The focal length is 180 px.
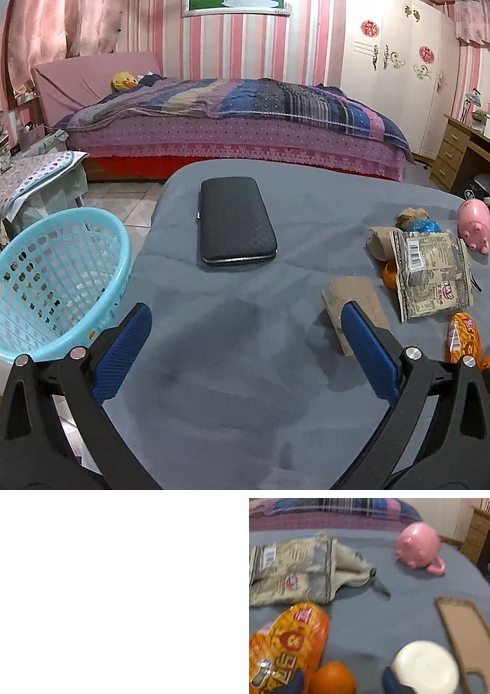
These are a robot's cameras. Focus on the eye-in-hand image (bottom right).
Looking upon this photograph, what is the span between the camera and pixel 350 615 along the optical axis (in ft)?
0.624

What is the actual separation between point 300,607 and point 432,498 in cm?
275.7

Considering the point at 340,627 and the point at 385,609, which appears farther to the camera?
the point at 385,609

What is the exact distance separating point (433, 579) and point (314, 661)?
0.237 m

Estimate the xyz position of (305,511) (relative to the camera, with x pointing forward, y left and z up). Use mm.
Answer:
(1027, 386, 569)

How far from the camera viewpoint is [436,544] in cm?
30.5

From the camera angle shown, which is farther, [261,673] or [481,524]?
[481,524]

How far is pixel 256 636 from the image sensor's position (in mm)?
132

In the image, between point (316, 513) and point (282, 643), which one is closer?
point (282, 643)

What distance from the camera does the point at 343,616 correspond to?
0.187 m

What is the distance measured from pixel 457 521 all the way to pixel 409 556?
9.158 ft

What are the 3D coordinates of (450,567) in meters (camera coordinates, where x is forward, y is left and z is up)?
(0.354, -0.174, 0.064)

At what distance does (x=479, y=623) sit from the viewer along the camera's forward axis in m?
0.214

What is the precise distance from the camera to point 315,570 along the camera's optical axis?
0.197 m

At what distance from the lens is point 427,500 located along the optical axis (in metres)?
2.277

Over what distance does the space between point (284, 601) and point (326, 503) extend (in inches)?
42.33

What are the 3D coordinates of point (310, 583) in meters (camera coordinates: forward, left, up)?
(0.191, 0.064, 0.015)

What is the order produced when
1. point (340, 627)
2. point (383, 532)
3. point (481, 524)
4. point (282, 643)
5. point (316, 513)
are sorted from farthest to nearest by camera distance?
point (481, 524) > point (316, 513) > point (383, 532) > point (340, 627) > point (282, 643)

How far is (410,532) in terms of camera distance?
0.976 ft

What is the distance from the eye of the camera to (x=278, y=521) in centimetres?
103.3

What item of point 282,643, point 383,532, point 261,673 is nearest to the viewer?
point 261,673

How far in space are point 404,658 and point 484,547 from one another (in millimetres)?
2190

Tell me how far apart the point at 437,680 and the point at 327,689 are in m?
0.084
